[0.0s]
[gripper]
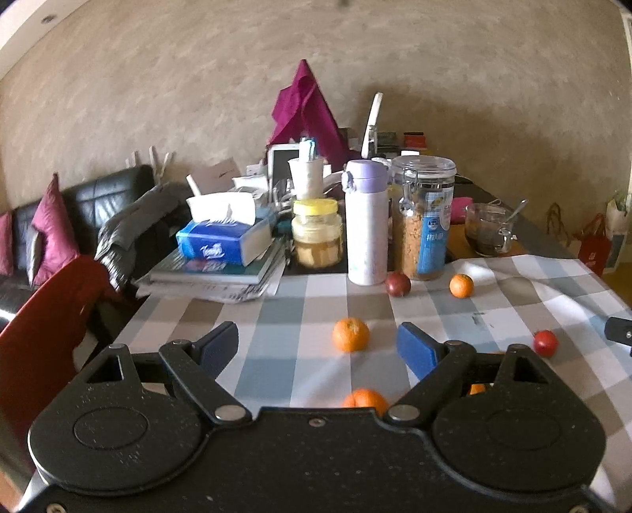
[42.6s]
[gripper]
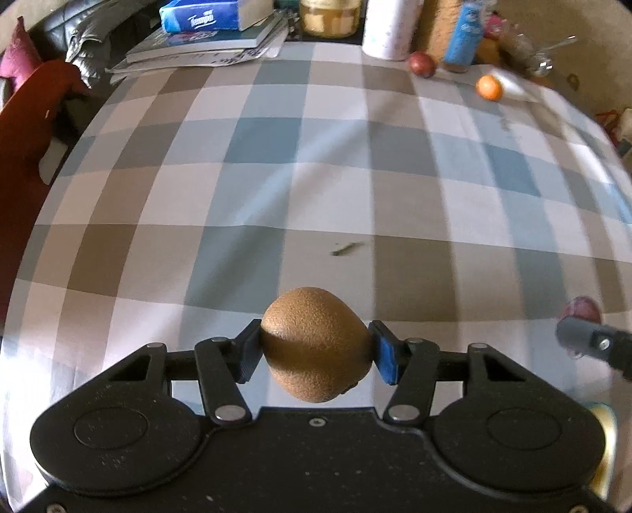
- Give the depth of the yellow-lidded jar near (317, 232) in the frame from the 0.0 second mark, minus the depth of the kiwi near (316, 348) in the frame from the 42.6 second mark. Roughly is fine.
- 37 cm
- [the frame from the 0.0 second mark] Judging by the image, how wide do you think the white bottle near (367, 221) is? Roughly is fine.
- approx. 6 cm
